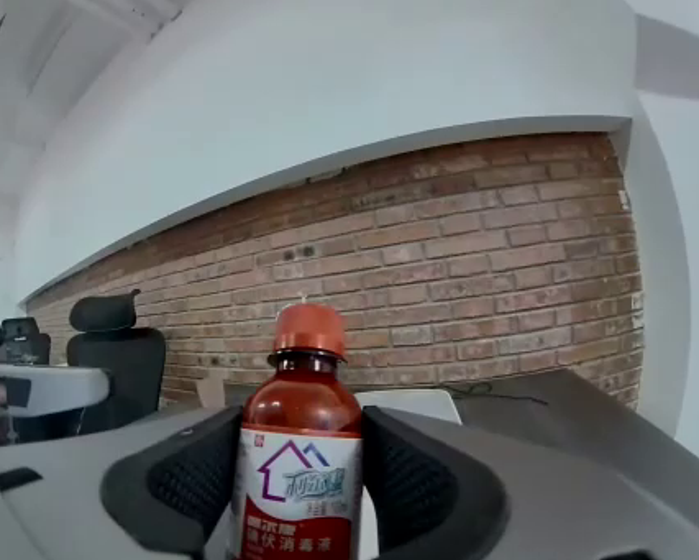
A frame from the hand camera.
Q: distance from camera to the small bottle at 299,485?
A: 6.7 centimeters
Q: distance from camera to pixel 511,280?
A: 65.5 centimeters
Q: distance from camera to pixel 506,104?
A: 52.0 centimeters
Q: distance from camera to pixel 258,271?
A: 82.9 centimeters
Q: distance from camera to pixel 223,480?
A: 6.7 centimeters
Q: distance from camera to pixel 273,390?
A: 8.0 centimeters
